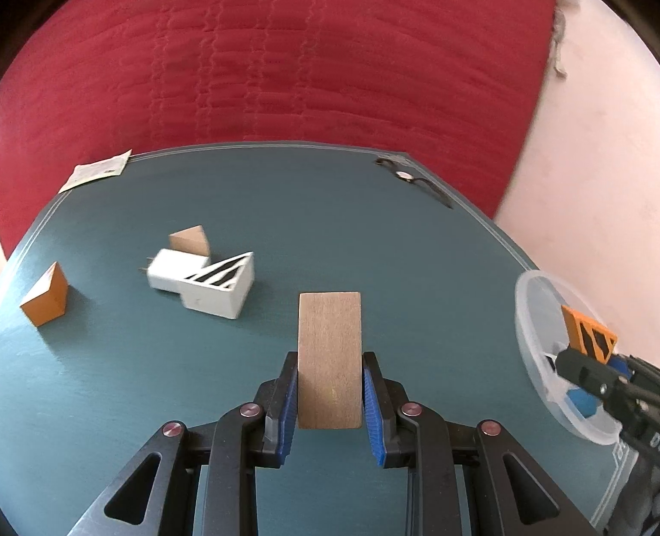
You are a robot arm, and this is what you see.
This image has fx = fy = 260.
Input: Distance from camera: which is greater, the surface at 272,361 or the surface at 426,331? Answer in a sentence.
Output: The farther one is the surface at 426,331.
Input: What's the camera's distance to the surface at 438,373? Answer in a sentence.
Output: It's roughly 168 millimeters from the lens.
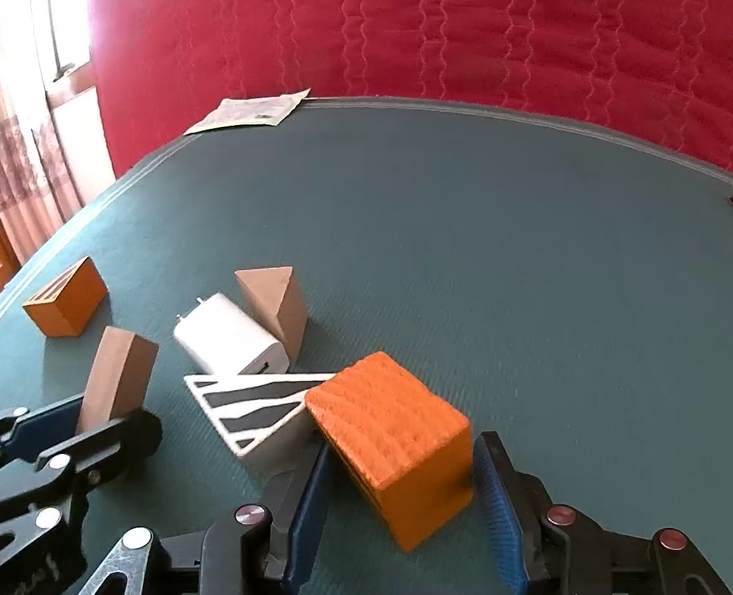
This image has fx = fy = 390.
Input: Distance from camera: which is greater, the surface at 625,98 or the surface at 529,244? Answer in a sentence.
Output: The farther one is the surface at 625,98.
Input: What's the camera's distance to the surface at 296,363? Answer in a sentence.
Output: It's roughly 161 millimeters from the lens.
